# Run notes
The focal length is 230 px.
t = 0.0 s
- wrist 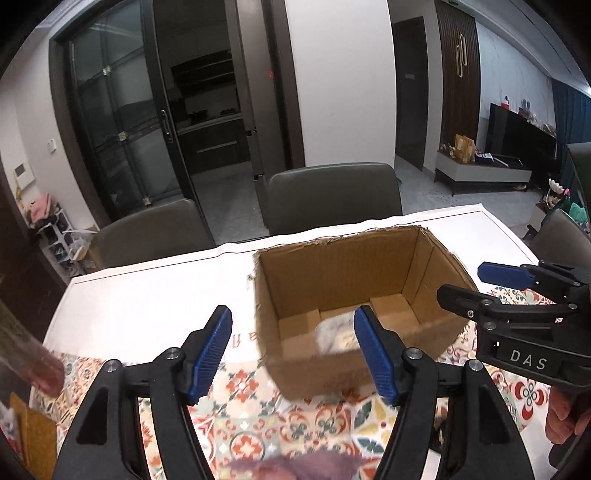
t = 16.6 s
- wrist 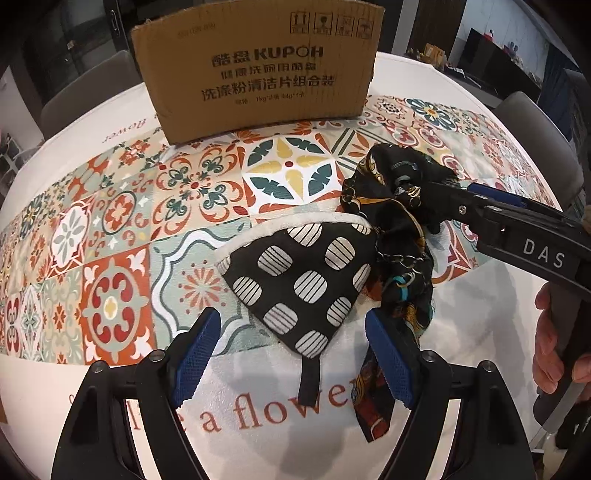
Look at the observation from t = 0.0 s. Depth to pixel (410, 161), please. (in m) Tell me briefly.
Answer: It's about 2.74 m away.
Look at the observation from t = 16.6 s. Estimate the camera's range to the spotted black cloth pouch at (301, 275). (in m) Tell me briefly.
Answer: It's 0.12 m away.
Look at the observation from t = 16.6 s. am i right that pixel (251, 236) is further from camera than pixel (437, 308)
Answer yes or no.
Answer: No.
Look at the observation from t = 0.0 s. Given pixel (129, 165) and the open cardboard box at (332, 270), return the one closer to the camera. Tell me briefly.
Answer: Pretty sure it's the open cardboard box at (332, 270).
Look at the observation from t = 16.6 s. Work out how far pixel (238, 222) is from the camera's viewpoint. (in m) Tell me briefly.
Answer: I'd say 0.18 m.
